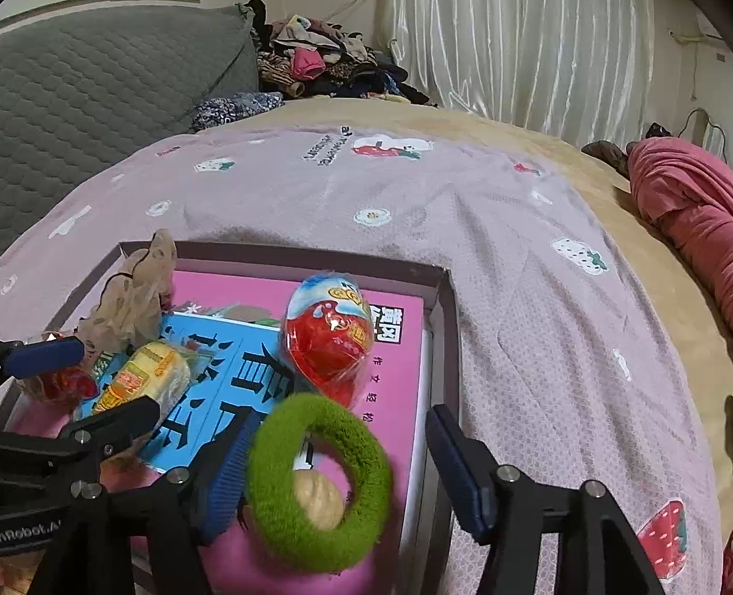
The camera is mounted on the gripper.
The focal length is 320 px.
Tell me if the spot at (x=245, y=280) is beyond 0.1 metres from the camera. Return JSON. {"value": true}
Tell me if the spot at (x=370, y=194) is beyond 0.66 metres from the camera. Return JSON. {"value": false}
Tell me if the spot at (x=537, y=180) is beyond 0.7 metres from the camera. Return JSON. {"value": false}
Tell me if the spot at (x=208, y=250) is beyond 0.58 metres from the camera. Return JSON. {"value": false}
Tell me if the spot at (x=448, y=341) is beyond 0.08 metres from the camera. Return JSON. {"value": true}
